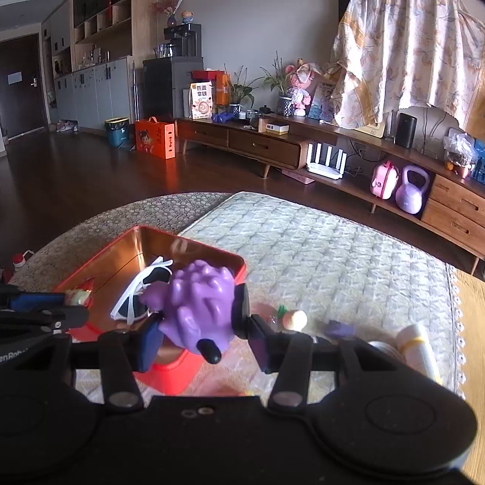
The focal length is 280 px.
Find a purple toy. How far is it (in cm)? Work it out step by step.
Pixel: (194, 302)
Endpoints: (175, 271), (226, 348)
Size in the image = sqrt((226 - 175)^2 + (348 - 271)^2) = 92 px
Real size: about 4.5 cm
Distance from the camera = focal length * real size / size in the image = 280 * 4.5 / 92 = 13.7 cm
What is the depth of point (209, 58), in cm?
203.4
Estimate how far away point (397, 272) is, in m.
0.415
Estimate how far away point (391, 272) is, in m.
0.417
